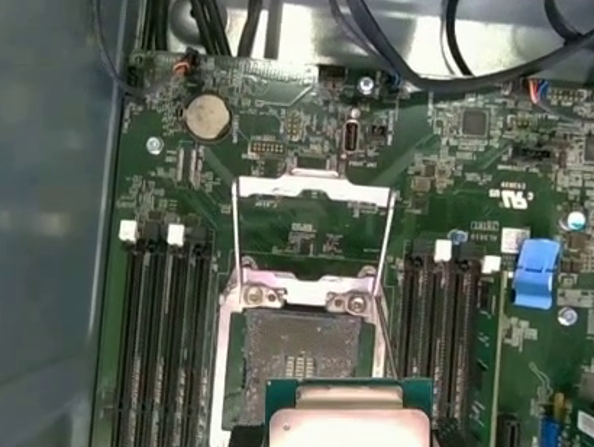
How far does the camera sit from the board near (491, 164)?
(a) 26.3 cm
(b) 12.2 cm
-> a
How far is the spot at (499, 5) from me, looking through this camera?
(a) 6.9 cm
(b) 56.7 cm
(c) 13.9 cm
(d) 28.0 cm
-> d
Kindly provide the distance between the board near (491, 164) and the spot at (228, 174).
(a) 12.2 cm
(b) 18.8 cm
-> a
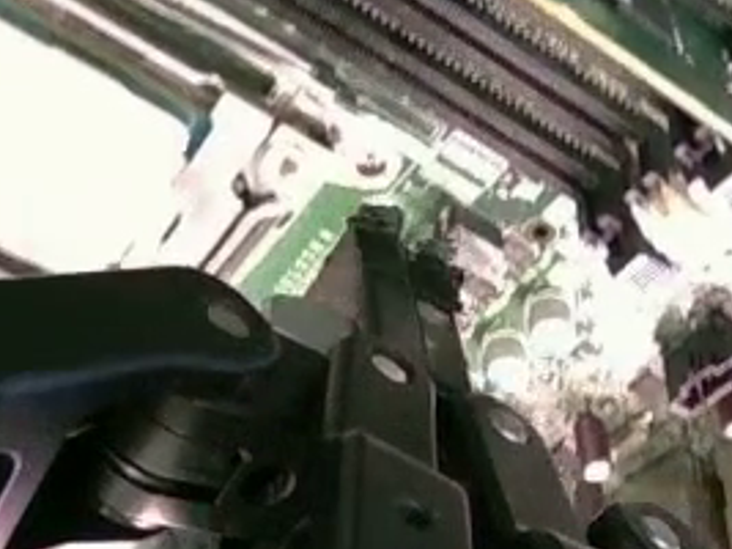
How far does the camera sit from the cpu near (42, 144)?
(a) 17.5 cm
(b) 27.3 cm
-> a
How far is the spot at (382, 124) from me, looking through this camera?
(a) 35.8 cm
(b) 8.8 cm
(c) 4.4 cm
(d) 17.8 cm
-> d
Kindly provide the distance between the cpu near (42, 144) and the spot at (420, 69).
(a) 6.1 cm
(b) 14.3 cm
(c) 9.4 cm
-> a
